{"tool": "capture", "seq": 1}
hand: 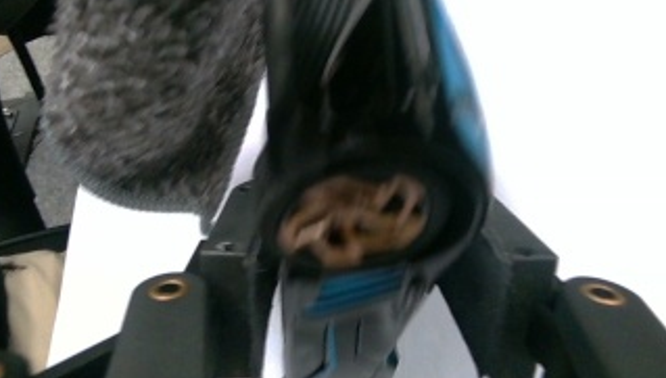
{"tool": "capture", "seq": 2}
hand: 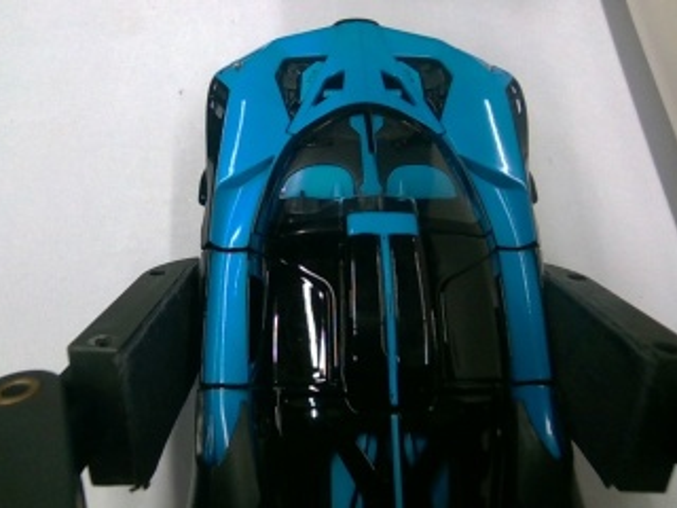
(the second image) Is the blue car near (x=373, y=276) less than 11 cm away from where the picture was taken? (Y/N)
Y
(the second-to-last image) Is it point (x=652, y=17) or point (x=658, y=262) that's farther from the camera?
Point (x=652, y=17)
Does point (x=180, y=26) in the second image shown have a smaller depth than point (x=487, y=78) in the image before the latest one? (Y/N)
Y
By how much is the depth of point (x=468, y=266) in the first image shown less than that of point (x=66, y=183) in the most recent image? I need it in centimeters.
3.1 cm
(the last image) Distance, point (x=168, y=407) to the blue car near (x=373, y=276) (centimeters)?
3.9 cm
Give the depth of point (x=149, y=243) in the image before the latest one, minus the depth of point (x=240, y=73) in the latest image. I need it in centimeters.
10.6 cm
